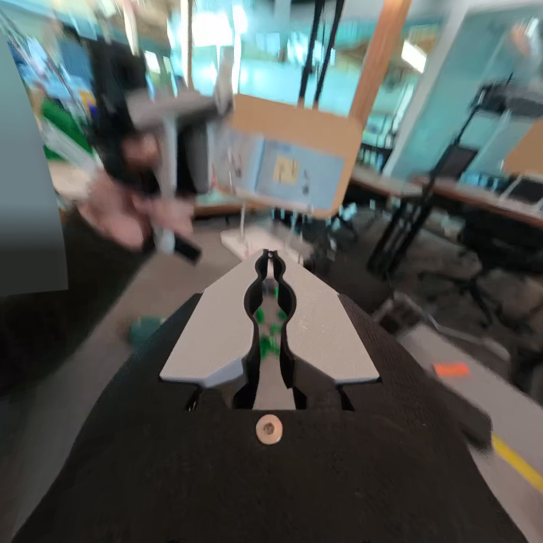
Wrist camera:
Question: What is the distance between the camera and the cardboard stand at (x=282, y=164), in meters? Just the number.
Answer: 0.540

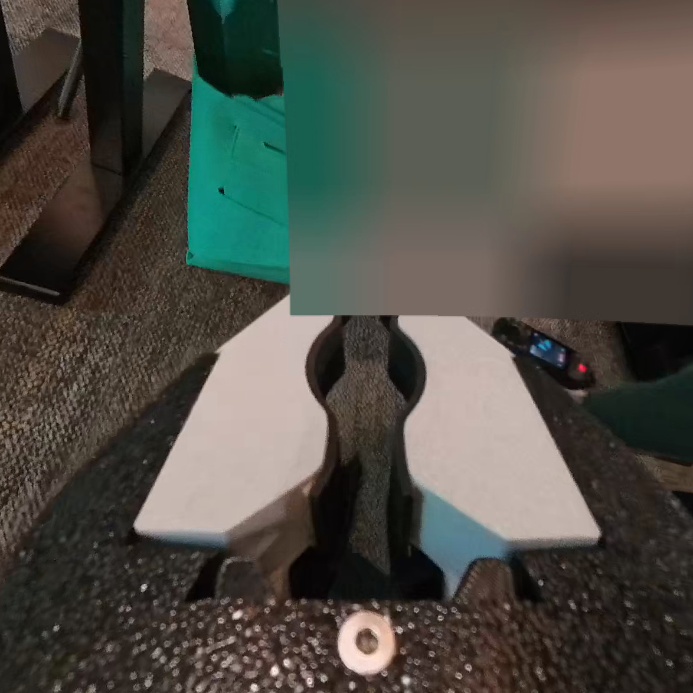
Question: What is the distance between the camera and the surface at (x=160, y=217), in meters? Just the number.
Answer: 0.748

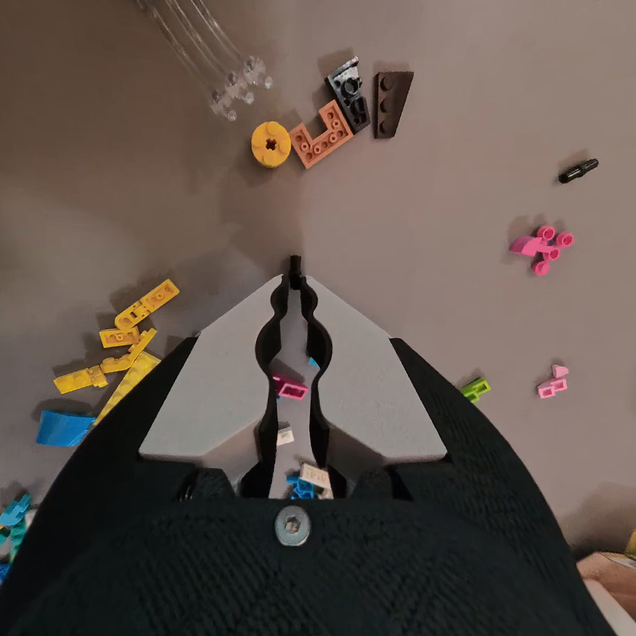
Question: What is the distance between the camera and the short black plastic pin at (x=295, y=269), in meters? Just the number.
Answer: 0.146

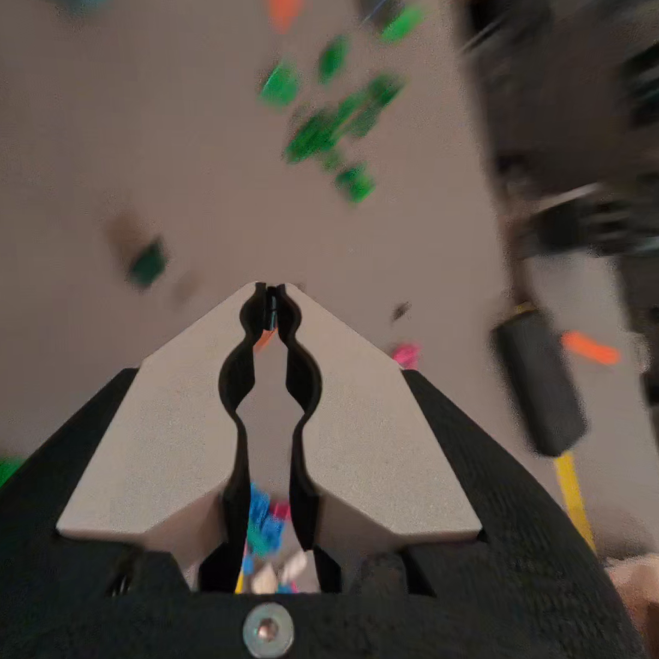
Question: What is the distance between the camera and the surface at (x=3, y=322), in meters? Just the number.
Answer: 0.220

